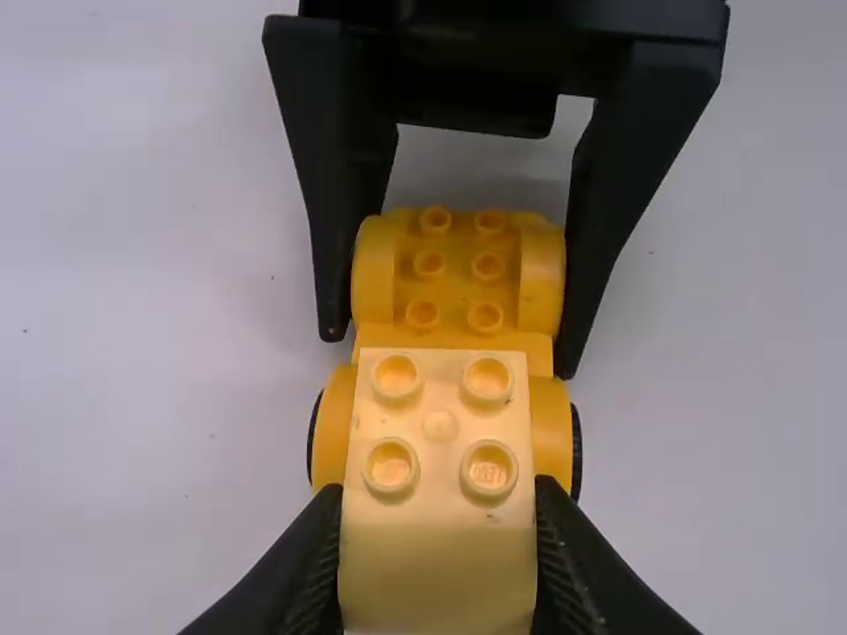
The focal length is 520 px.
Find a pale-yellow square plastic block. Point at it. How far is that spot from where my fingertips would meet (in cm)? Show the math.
Where the fingertips would meet: pixel (437, 510), depth ≈ 9.5 cm
Pale-yellow square plastic block: pixel (440, 479), depth ≈ 8.5 cm
Ahead = object depth - fingertip depth = 8.5 - 9.5 = -1.0 cm
Right of the fingertips ≈ 0.0 cm
Down from the fingertips ≈ -0.9 cm
Straight-line distance = sqrt(ahead^2 + right^2 + down^2) = sqrt((-1.0)^2 + 0.0^2 + (-0.9)^2) = 1.3 cm
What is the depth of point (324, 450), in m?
0.108
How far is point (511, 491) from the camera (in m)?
0.083
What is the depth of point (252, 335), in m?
0.160
